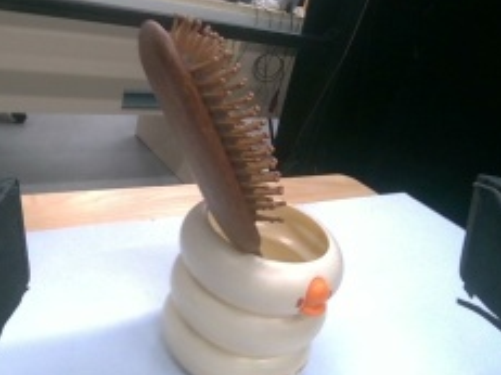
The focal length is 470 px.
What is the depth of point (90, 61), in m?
1.46
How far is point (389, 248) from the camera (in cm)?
50.9
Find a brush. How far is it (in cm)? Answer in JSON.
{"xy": [207, 105], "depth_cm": 20.9}
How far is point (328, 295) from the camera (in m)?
0.26
